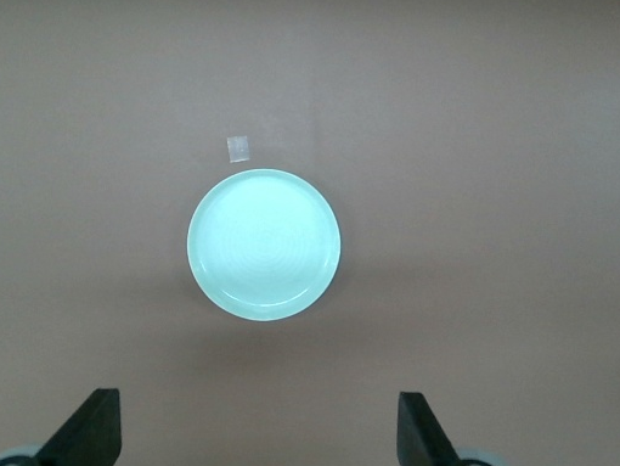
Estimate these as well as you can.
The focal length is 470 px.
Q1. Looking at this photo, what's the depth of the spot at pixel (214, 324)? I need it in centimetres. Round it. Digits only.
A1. 59

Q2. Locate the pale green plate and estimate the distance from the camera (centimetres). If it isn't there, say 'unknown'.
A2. (264, 243), 58 cm

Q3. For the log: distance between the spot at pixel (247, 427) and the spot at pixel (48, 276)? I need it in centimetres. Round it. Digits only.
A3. 31

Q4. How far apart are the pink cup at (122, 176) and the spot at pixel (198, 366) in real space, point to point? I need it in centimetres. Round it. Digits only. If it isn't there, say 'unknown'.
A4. unknown

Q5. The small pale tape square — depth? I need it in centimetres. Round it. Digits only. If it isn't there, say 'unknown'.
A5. 57

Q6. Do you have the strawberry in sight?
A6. no

